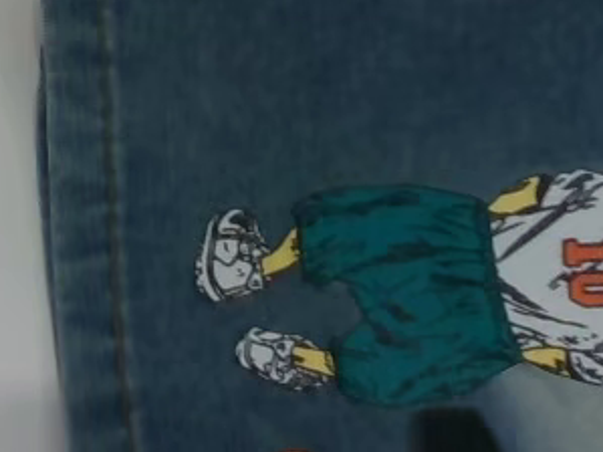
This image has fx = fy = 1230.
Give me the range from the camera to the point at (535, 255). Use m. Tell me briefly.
0.350 metres or so.

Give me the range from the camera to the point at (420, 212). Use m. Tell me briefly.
0.342 metres or so.

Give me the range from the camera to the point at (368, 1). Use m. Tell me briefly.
0.352 metres or so.

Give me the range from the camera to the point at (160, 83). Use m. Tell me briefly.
0.335 metres or so.

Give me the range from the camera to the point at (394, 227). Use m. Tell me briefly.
0.339 metres or so.

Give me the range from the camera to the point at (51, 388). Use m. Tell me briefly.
0.314 metres or so.

